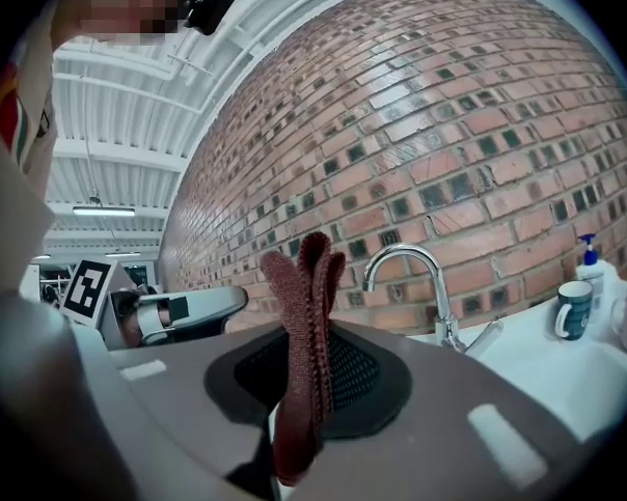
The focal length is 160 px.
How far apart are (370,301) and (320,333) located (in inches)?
12.95

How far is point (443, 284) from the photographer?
218mm

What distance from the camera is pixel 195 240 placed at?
111.3 cm

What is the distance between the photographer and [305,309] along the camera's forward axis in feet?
0.293

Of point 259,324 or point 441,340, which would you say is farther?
point 259,324

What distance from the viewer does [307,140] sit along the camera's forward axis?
44.2 centimetres

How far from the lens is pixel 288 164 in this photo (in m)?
0.494

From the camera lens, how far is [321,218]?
43.5cm

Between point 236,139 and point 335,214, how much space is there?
78.1 cm

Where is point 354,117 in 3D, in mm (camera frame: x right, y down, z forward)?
(115, -373, 349)

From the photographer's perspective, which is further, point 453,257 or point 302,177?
point 302,177

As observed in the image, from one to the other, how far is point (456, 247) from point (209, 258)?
1.203 meters

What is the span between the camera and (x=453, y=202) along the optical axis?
0.251 metres

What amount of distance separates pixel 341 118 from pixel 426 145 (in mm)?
255

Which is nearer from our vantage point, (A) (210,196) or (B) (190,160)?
(A) (210,196)

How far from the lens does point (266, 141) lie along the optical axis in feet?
1.840

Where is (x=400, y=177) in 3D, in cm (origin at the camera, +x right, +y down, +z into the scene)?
(19.8, -16.5, 30.9)

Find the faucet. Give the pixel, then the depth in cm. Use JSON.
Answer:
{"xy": [442, 299], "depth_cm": 22.0}
